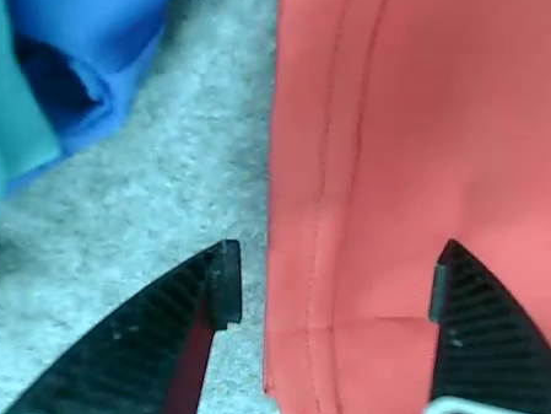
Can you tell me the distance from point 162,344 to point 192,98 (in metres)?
0.05

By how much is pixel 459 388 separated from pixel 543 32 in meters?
0.06

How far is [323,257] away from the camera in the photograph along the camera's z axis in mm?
128

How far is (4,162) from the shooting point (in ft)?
0.26

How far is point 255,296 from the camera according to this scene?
14.7 centimetres

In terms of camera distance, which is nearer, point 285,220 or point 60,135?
point 60,135

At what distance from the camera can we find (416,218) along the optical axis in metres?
0.13

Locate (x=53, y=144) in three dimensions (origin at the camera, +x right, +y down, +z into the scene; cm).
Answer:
(-3.4, -1.0, 8.5)

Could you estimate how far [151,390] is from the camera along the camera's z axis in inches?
3.39

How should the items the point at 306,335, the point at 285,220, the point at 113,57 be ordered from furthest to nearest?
the point at 306,335
the point at 285,220
the point at 113,57

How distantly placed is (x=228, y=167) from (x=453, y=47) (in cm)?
5.0

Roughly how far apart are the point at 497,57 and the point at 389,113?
0.071 feet

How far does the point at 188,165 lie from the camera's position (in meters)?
0.12

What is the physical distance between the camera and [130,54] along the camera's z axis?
0.08 m

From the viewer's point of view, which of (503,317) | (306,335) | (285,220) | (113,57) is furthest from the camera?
(306,335)

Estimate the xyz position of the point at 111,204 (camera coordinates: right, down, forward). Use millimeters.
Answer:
(-36, -1, 124)

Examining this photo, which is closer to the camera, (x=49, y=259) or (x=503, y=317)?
(x=503, y=317)

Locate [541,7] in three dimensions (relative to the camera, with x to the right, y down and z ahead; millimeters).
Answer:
(47, -35, 97)

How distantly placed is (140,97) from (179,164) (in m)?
0.02

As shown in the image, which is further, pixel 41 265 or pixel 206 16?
pixel 41 265

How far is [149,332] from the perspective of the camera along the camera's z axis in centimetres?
9.8

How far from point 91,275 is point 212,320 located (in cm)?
4.0

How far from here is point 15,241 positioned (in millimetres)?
129
